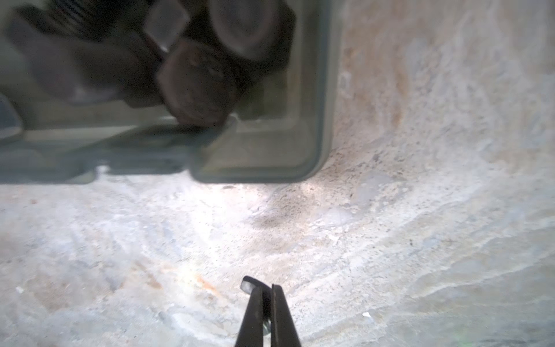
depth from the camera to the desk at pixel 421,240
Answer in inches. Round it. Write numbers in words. Five inches.
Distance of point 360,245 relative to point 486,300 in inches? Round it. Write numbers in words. Four inches.
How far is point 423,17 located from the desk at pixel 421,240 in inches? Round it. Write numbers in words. Four inches.
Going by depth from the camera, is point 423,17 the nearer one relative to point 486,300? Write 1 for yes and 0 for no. 1
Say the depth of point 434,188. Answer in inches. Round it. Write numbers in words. Four inches.
